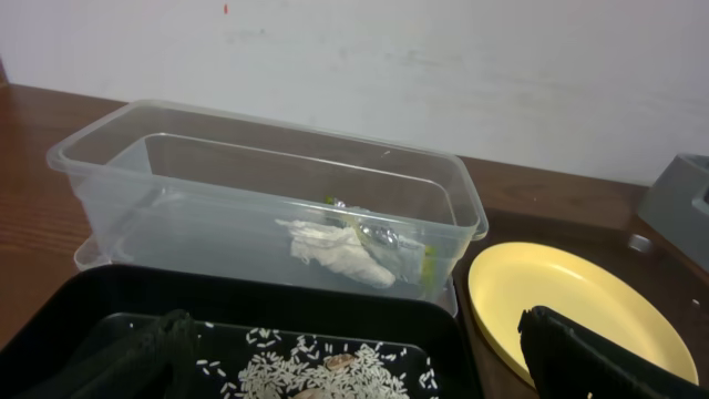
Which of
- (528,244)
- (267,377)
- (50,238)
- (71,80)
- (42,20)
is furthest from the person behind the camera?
(71,80)

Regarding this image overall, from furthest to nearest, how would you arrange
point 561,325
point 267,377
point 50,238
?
point 50,238 → point 267,377 → point 561,325

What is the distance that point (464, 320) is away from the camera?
0.303 m

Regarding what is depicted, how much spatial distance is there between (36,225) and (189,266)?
162 millimetres

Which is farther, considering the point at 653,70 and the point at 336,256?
the point at 653,70

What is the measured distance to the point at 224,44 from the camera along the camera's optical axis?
53.4 cm

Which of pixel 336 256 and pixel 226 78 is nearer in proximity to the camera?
pixel 336 256

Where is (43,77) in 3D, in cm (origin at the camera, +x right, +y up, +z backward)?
(-50.0, 19.6, -56.7)

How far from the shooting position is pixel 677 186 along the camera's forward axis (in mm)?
490

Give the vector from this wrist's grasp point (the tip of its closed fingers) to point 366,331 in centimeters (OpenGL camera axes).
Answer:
(0.7, -6.7, -17.8)

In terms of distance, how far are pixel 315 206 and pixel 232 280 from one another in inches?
3.16

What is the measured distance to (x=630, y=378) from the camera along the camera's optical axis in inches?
2.30

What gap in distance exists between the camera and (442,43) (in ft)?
1.722

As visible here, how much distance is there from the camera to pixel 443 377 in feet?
0.841

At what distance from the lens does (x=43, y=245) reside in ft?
1.006

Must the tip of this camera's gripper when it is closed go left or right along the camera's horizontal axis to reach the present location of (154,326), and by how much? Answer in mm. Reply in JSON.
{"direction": "left", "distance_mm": 45}

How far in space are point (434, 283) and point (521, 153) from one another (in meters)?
0.414

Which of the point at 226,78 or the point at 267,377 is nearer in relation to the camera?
the point at 267,377

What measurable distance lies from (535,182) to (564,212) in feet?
0.270

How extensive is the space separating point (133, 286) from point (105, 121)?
140 mm

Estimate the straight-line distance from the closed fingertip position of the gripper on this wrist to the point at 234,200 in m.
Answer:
0.177

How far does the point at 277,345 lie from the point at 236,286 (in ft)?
0.172

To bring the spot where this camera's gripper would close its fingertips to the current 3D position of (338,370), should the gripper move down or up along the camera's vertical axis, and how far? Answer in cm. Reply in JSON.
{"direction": "down", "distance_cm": 8.6}

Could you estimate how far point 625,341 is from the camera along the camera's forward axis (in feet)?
1.041

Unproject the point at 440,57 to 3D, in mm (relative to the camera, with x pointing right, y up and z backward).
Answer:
(123, 213, -535)

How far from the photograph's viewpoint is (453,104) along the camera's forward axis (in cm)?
57.3

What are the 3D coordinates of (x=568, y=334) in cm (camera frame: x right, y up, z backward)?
(4.3, -2.7, -7.3)
